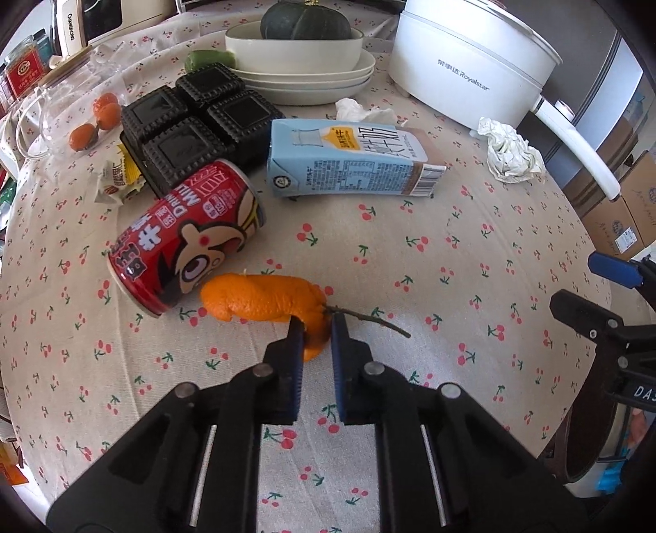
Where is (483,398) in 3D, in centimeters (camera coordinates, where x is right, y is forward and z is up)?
(10.4, 11.4, -8.8)

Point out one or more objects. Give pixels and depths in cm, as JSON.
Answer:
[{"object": "orange peel", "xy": [263, 302], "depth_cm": 10.9}, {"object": "red can", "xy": [187, 238], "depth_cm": 10.9}]

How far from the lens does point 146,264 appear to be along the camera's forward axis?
0.321 feet

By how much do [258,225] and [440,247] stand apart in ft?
0.404

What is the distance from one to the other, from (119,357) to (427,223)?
0.760 feet

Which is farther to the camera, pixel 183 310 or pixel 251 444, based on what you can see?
pixel 183 310

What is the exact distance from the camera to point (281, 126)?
0.489ft

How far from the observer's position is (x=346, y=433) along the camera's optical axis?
11.2 cm

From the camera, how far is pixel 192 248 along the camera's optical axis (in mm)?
111

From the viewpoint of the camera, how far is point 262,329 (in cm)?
13.5

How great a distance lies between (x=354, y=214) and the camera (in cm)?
16.8

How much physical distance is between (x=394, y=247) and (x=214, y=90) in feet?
0.586

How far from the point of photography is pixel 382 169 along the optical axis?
5.86 inches

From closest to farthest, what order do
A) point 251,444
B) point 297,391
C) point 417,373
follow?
point 251,444 → point 297,391 → point 417,373

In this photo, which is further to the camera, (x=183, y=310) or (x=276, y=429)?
(x=183, y=310)

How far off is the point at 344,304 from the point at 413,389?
0.076 meters

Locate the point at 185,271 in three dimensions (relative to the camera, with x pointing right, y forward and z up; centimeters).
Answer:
(-6.4, 11.2, -0.6)

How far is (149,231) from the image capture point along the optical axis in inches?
3.97
